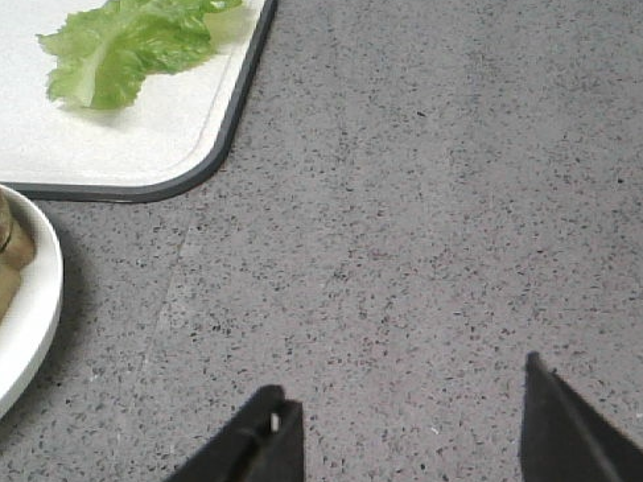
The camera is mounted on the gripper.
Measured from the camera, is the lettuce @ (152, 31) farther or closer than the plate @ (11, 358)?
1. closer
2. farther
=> 2.
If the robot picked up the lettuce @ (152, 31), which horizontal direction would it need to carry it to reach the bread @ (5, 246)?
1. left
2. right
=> 1.
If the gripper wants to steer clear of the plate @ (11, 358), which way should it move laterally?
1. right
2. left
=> 1.
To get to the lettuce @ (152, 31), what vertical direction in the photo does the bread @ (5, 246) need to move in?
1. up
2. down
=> 1.
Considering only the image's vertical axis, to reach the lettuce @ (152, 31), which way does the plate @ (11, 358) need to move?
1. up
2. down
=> 1.
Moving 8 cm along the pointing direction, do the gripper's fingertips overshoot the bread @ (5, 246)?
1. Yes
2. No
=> 2.
